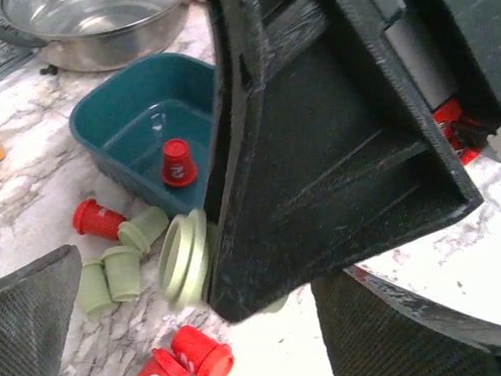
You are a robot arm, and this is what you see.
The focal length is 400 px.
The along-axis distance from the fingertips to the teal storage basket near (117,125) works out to 28.4 centimetres.
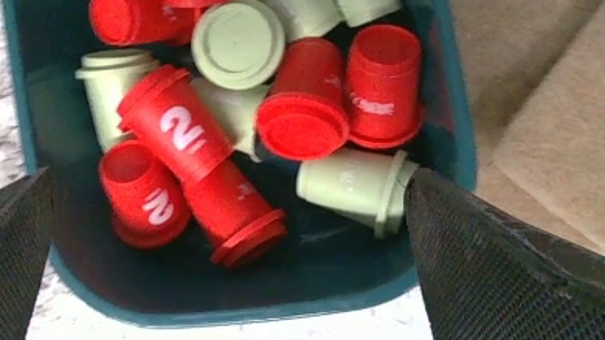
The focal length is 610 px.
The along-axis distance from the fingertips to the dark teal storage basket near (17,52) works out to 9.0 centimetres.
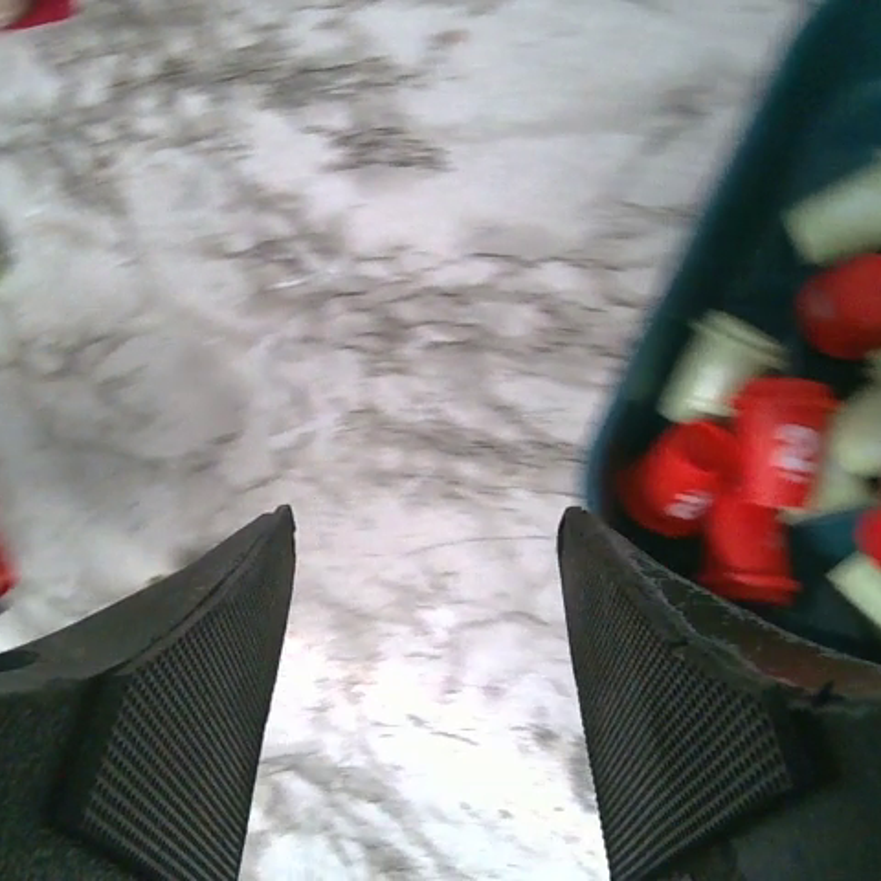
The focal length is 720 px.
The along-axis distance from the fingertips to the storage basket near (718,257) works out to 14.9 centimetres.
